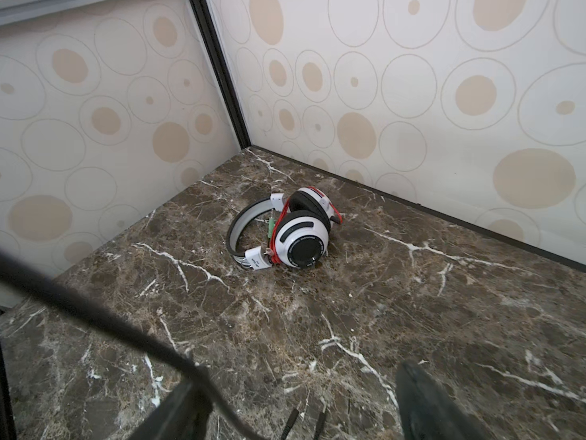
Report the depth value at point (207, 354). Round it.
Roughly 17 inches
How do point (415, 180) and point (314, 183) compare, which is closer to the camera?
Point (415, 180)
Where along the depth axis is point (122, 93), counting from the camera? Round it.
Roughly 26 inches
